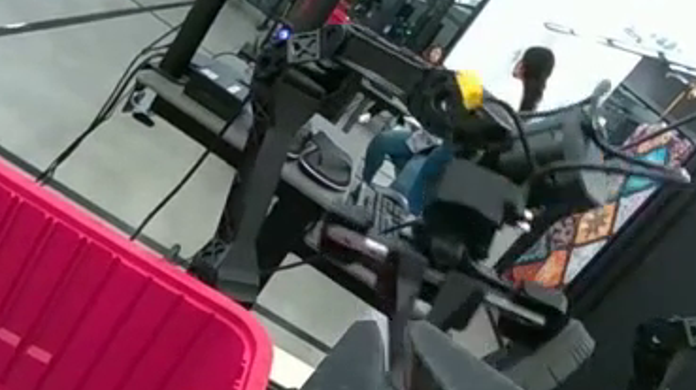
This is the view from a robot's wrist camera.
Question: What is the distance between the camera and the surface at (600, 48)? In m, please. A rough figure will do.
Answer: about 5.1 m

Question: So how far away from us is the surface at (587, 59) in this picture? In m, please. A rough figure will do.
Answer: about 5.1 m

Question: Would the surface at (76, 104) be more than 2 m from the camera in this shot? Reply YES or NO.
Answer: YES

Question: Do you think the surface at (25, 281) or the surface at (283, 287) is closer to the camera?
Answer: the surface at (25, 281)

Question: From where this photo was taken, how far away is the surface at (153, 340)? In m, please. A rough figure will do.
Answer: about 0.5 m

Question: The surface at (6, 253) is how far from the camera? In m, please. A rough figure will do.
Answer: about 0.5 m

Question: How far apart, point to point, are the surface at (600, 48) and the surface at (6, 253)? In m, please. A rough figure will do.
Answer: about 5.3 m

